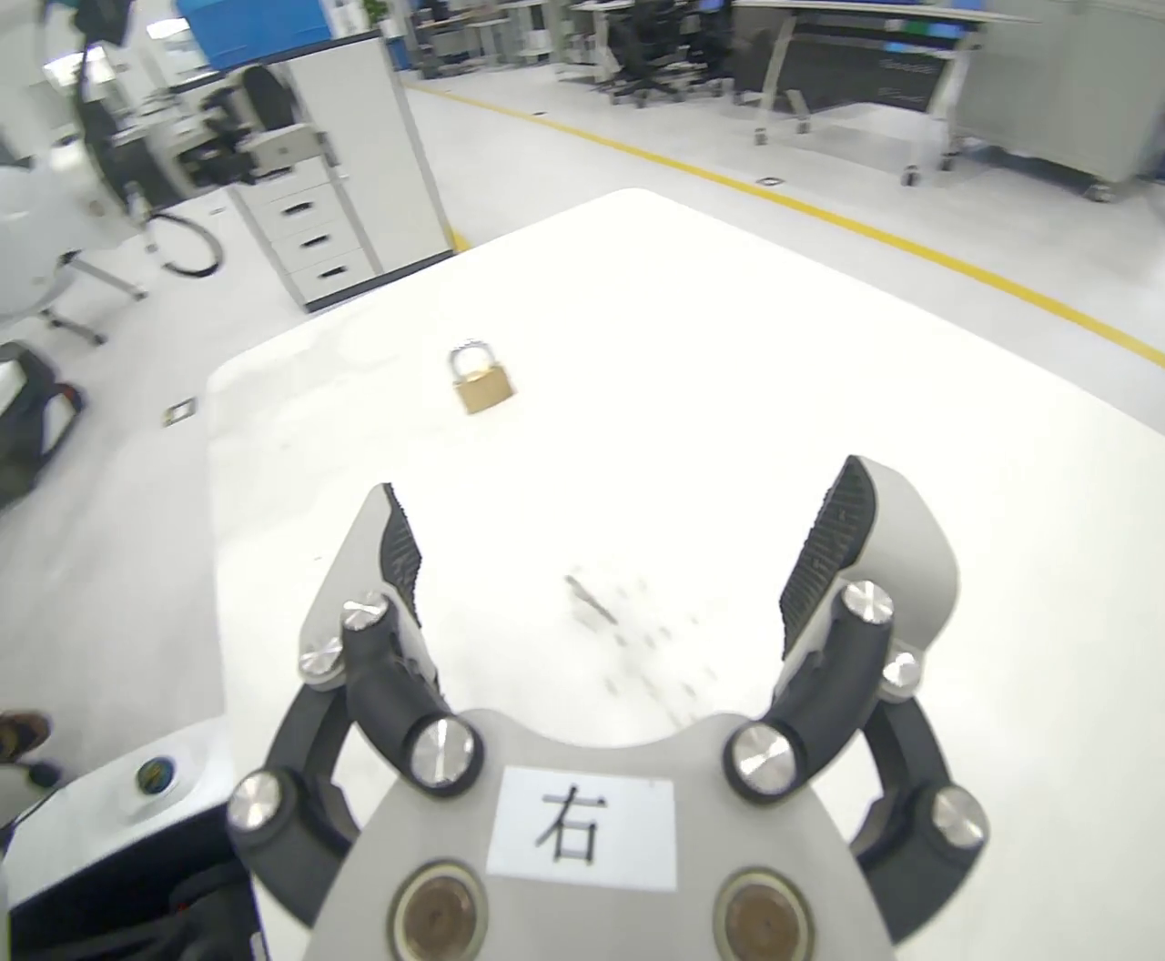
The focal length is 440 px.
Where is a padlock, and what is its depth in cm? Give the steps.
Pixel: (483, 389)
Endpoints: (454, 385), (499, 364)
Size in the image = √((499 - 454)² + (385 - 364)²) = 50 px
Real size ≈ 3.9 cm
Depth = focal length · real size / size in the image = 440 · 3.9 / 50 = 34.3 cm
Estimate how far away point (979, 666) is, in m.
0.205
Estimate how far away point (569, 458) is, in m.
0.325
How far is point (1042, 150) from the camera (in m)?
2.048
